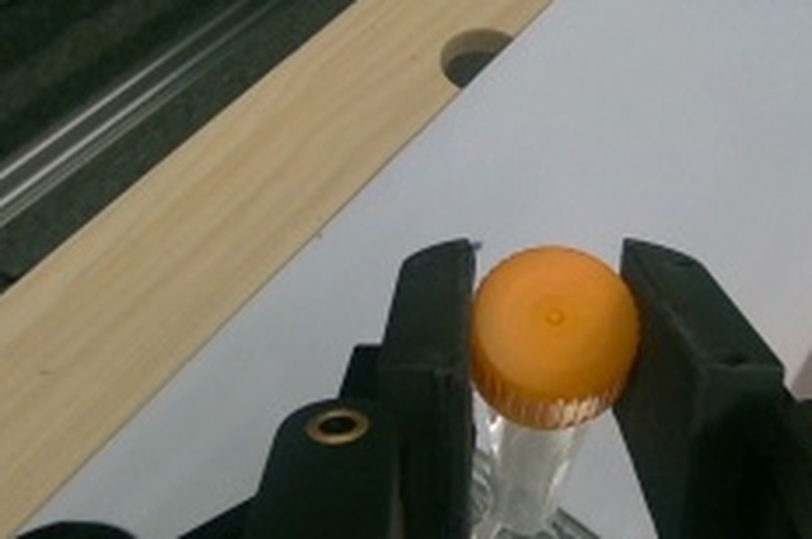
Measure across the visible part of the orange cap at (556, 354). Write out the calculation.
Actual size ~ 2.2 cm
Endpoints: (556, 246), (556, 428)
Apparent size = 428 - 246 = 182 px
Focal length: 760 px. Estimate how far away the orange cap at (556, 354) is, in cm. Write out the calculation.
Depth = focal length * actual size / apparent size = 760 * 2.2 / 182 = 9.2 cm
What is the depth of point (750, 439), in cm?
7.5
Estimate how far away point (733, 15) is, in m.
0.422
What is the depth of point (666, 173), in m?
0.365
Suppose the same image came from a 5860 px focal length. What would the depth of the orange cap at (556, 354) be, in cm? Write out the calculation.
Depth = focal length * actual size / apparent size = 5860 * 2.2 / 182 = 70.8 cm
